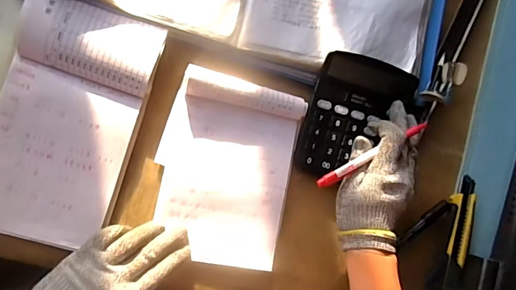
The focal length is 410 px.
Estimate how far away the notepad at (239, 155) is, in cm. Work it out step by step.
Opposite edges: (239, 77), (199, 262)
True span ≈ 21.2 cm
Span in pixels = √((239 - 199)² + (262 - 77)²) = 189 px
Depth = focal length · true span / span in pixels = 410 · 21.2 / 189 = 46.0 cm
